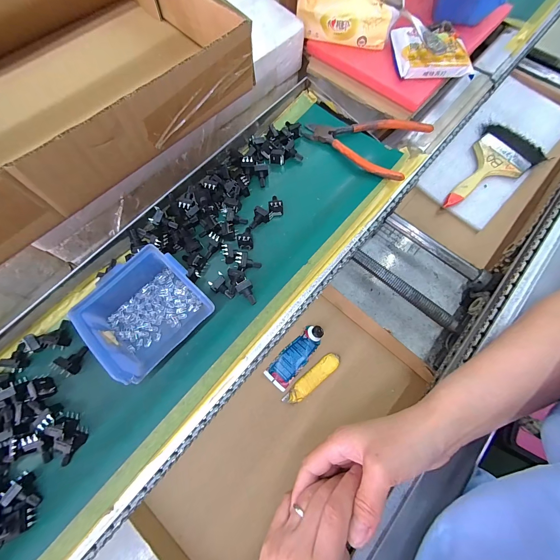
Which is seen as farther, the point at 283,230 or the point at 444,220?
the point at 444,220

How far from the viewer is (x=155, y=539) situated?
0.977 feet

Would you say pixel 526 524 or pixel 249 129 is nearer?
pixel 526 524

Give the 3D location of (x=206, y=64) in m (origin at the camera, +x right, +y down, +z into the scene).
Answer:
(-0.070, -0.206, 0.253)

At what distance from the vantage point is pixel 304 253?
0.311 meters

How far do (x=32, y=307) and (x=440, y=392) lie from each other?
0.395 m

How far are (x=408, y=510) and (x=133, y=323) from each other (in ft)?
1.032

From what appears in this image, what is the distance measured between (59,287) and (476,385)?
404 millimetres

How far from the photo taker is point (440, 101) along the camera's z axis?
1.303 ft

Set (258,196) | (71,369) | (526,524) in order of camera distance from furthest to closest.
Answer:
(258,196), (71,369), (526,524)

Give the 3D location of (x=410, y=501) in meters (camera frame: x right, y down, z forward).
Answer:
(0.115, 0.195, 0.233)

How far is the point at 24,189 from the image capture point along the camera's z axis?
20.9 cm

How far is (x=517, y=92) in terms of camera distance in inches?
21.45

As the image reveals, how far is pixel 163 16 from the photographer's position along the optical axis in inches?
13.51

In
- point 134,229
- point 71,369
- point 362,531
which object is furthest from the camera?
point 134,229

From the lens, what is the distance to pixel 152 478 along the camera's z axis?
249 mm

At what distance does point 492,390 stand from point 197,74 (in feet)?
1.256

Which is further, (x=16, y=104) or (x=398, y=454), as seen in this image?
(x=16, y=104)

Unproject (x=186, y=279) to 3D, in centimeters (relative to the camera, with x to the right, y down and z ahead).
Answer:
(-8.9, -0.1, 25.4)

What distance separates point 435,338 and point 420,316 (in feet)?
0.121

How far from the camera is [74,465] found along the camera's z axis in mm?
246

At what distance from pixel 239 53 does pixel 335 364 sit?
0.384 metres

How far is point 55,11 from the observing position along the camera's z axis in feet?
1.069
